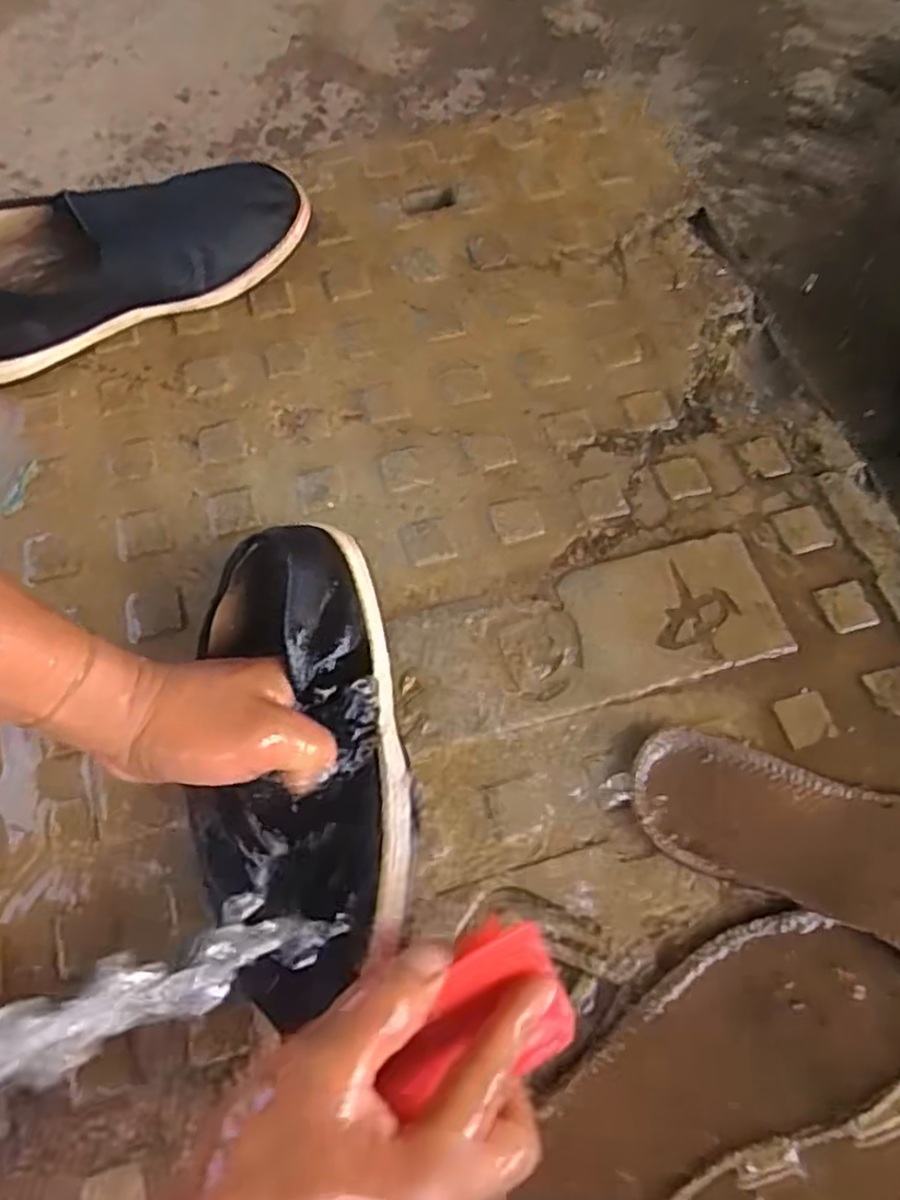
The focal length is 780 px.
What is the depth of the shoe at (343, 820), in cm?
34.5
